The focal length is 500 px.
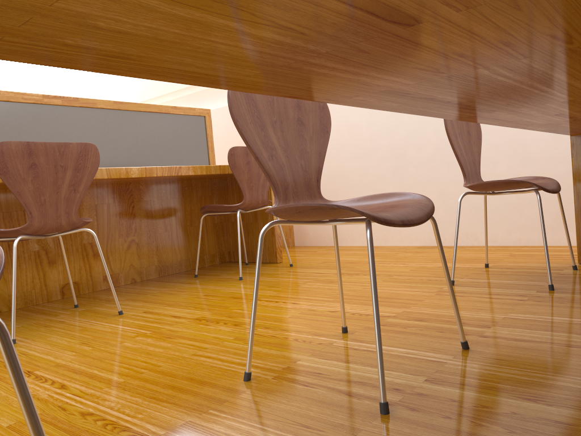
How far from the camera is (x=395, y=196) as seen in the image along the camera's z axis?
130 centimetres

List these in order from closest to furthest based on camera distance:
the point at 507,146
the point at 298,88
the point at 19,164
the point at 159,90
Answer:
the point at 298,88, the point at 19,164, the point at 507,146, the point at 159,90

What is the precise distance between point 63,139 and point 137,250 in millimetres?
705

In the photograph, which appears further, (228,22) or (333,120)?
(333,120)

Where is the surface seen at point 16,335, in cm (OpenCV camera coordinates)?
(-99, 42, 181)

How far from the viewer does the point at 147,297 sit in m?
2.33

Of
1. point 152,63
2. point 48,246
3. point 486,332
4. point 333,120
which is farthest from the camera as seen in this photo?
point 333,120

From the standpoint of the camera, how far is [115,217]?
2.74 meters

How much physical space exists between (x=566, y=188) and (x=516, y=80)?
7.51 ft

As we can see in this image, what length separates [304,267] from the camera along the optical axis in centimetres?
280

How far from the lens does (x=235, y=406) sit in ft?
3.37

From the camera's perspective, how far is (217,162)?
4.45 m

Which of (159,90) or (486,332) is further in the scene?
(159,90)

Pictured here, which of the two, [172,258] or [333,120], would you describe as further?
[333,120]

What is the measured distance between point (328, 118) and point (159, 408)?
86 centimetres

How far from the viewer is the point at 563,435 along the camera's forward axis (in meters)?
0.80

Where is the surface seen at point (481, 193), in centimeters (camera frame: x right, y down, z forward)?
(77, -10, 203)

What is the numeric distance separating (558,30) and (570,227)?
256cm

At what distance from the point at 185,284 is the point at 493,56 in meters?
2.23

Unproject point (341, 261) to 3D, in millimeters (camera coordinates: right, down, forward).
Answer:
(297, 251, 2913)

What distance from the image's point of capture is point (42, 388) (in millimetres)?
1243

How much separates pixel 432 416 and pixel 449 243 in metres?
2.38

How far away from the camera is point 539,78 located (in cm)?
74
